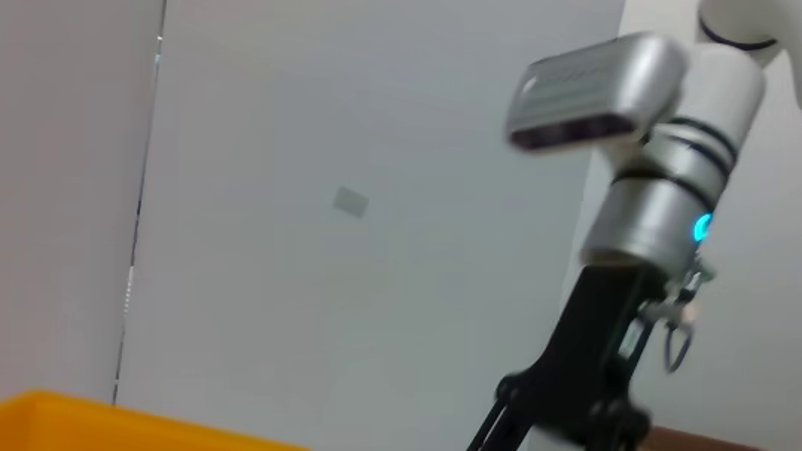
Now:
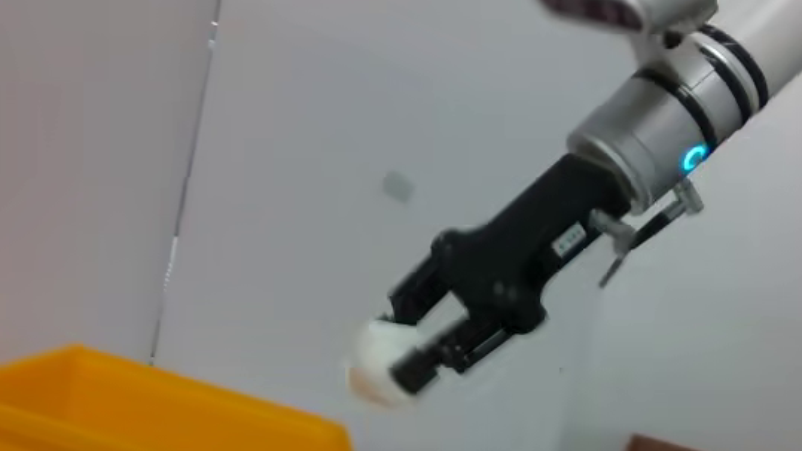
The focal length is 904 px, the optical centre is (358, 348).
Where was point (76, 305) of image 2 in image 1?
[31, 344]
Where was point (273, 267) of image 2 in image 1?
[229, 288]
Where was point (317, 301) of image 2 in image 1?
[277, 319]
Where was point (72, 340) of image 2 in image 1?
[30, 379]
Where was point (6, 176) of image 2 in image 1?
out of view
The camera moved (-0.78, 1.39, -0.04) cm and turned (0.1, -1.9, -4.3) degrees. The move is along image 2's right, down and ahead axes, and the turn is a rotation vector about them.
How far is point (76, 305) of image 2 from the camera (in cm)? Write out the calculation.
In image 1: (31, 344)
Lens distortion: small
Corrected for the turn = (31, 344) rotated by (-0.1, 1.9, 4.3) degrees = (66, 322)
Disparity in y = 322 − 305 = 17 px
Pixels from centre = 322 − 348 = -26 px
Depth = (focal length × move down − pixels from centre × move ahead) / disparity = (904 × 1.39 − (-26) × (-0.04)) / 17 = (1256.56 − 1.04) / 17 = 1255.52 / 17 = 73.9 cm
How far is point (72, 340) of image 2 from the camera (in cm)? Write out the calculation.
In image 1: (30, 379)
Lens distortion: small
Corrected for the turn = (30, 379) rotated by (-0.1, 1.9, 4.3) degrees = (62, 357)
Disparity in y = 357 − 340 = 17 px
Pixels from centre = 357 − 348 = 9 px
Depth = (focal length × move down − pixels from centre × move ahead) / disparity = (904 × 1.39 − 9 × (-0.04)) / 17 = (1256.56 − (-0.36)) / 17 = 1256.92 / 17 = 73.9 cm
